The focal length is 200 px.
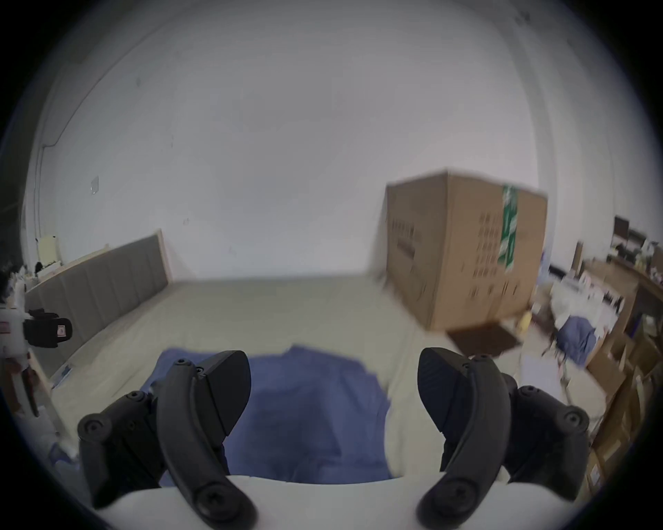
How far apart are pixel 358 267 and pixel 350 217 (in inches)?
11.72

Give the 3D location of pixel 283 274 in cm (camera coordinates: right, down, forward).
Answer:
(-28.8, 5.2, 116.2)

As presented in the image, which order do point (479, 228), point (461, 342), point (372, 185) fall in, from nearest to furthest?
point (479, 228) → point (461, 342) → point (372, 185)

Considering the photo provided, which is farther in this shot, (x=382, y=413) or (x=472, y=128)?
(x=472, y=128)

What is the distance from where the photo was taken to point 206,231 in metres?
1.066

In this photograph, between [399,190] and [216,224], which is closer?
[399,190]

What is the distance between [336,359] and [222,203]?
105.0cm

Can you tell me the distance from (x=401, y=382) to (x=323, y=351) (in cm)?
23.9

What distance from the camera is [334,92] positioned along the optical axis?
0.823 meters

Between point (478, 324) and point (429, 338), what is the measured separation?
22.9cm

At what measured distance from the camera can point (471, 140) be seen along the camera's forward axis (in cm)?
88.1

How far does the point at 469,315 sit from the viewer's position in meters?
0.563

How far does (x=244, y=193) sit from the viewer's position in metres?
1.009

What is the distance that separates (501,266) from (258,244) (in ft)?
3.865

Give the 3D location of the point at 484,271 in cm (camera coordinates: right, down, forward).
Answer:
(49.5, 1.8, 50.8)

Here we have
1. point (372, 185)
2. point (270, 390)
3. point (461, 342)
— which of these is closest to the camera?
point (270, 390)

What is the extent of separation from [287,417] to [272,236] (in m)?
0.938

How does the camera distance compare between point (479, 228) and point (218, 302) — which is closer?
point (479, 228)

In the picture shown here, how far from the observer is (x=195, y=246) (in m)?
1.094

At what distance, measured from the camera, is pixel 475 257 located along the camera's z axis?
0.495 m

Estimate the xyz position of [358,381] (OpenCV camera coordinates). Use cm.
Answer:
(6.6, 27.8, 41.5)

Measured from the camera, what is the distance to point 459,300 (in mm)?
544

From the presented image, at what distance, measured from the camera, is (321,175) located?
3.256ft
